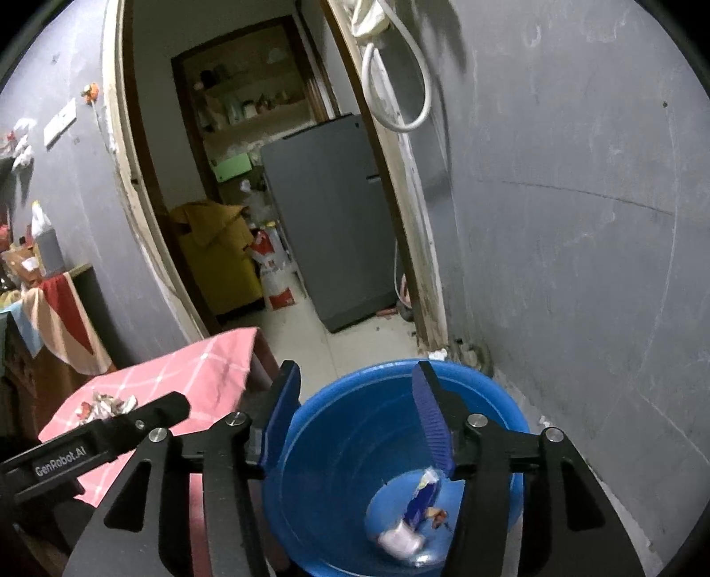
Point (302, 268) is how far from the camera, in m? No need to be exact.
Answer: 1.05 metres
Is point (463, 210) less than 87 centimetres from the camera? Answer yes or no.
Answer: Yes
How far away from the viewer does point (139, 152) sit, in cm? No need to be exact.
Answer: 52 centimetres
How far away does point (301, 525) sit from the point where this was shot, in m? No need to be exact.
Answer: 0.22 metres
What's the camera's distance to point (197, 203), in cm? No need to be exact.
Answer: 142 centimetres
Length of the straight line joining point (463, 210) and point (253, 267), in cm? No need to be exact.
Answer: 128 centimetres
